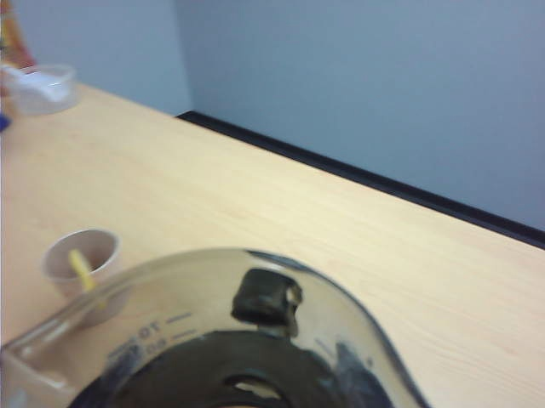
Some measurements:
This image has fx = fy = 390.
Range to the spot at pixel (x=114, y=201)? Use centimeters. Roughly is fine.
62 cm, roughly.
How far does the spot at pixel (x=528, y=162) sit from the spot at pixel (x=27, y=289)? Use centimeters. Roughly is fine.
My estimate is 162 cm.
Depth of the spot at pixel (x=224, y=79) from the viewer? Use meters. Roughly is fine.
The depth is 2.10 m.
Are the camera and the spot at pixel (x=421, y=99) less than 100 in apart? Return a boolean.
True
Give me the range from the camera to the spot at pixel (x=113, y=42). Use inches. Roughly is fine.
Looks like 73 in.
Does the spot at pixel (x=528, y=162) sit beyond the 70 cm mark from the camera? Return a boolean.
True
